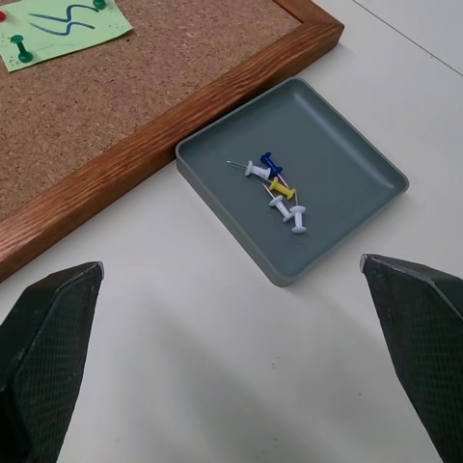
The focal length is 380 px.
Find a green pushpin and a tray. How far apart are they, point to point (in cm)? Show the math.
Green pushpin: pixel (20, 45), depth ≈ 20.7 cm
Tray: pixel (347, 159), depth ≈ 21.3 cm
Difference in the image plane ≈ 19.1 cm
Depth difference = 21.3 - 20.7 = 0.6 cm
Total distance = √(difference in the image plane² + depth difference²) = √(19.1² + 0.6²) = 19.1 cm
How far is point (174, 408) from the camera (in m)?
0.16
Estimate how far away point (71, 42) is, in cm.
22.0
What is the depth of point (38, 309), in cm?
7.0
